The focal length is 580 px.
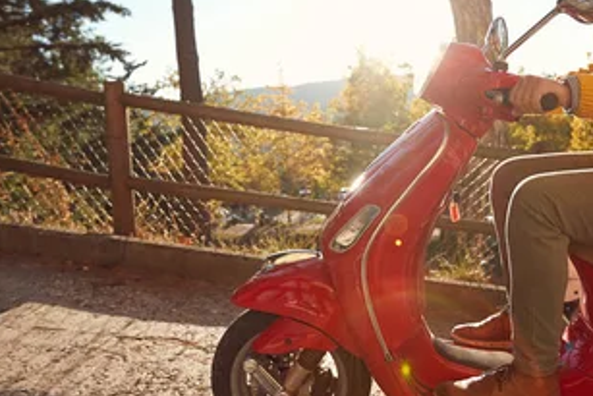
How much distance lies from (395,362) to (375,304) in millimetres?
198

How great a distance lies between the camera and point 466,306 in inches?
149

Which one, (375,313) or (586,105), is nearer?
(586,105)

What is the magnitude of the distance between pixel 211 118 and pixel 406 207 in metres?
2.64

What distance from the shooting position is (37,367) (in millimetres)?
2832

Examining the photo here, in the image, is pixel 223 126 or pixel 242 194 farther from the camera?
pixel 223 126

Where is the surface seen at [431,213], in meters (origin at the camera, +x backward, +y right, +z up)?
(-1.97, 0.47, -0.05)

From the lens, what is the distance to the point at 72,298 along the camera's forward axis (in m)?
3.84

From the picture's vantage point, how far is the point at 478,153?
149 inches

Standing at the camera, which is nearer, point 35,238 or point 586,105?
point 586,105

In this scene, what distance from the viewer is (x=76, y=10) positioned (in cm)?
1177

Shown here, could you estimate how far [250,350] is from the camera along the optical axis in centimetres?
211

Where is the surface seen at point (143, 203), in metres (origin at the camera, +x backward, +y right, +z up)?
(-4.87, -1.19, -0.03)

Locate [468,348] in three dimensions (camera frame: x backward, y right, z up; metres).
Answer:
(-2.09, 0.63, -0.55)

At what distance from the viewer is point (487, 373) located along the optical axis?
71.2 inches

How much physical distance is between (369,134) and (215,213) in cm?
453

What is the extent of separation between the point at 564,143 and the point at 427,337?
2107cm

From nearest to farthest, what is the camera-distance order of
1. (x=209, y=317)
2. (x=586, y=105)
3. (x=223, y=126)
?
(x=586, y=105)
(x=209, y=317)
(x=223, y=126)

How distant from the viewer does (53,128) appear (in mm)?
8733

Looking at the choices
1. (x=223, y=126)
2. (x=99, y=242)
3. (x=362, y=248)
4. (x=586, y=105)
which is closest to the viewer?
(x=586, y=105)

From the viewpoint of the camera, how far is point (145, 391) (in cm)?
263

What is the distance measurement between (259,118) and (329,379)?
7.47ft

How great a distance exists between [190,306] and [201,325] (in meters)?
0.36
